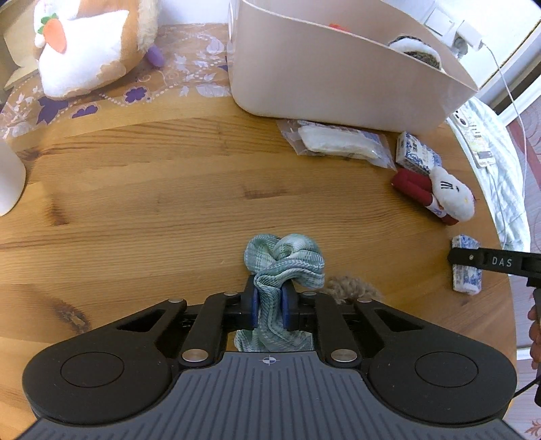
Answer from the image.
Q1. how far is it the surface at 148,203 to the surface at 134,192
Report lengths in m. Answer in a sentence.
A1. The segment joining the surface at 148,203 and the surface at 134,192 has a length of 0.018 m.

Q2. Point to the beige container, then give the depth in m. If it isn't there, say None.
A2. 331,81, 0.171 m

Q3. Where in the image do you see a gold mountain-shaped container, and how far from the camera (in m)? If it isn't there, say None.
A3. None

